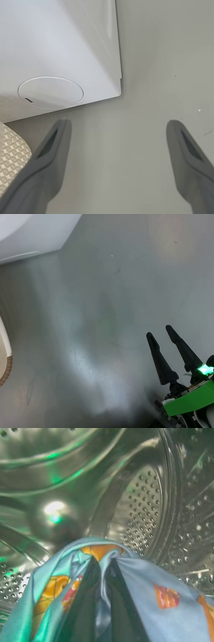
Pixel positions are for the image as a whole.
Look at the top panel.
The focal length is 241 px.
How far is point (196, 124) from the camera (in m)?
0.377
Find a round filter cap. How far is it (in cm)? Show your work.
Location: (50, 91)
Endpoints: (19, 85), (82, 99)
Apparent size = √((82 − 19)² + (99 − 85)²) = 65 px
Physical size ≈ 11.0 cm
Distance = focal length × physical size / apparent size = 241 × 11.0 / 65 = 40.8 cm
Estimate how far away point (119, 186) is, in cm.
37.2
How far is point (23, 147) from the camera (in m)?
0.411
